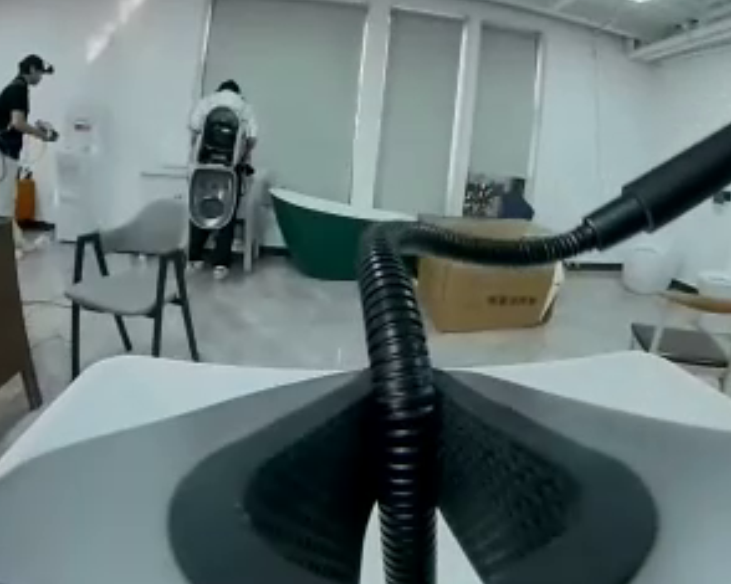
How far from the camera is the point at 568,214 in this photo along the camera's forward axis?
12.306 feet

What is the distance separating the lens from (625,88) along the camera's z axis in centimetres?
328.5

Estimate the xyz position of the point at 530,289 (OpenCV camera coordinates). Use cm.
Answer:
(108.8, 1.8, 238.1)

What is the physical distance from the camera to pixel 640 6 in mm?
2382

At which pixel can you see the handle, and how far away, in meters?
[692, 182], 0.143 meters

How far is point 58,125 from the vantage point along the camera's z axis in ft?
9.659

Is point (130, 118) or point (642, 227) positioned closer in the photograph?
point (642, 227)

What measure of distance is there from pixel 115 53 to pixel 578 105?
4.879 meters

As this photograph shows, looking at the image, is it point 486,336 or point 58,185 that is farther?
point 58,185

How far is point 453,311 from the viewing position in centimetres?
240.1

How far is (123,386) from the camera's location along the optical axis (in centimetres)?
78.2

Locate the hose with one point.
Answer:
[401, 460]

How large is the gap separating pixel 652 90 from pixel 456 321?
3839 mm

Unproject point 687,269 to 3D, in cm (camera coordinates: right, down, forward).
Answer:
(333.1, -3.7, 317.0)

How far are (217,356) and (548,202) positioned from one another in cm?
348.6

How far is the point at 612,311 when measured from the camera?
2838 millimetres

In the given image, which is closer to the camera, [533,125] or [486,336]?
[486,336]

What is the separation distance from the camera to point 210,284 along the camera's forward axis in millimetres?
2779

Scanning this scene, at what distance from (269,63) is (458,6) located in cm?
202.9
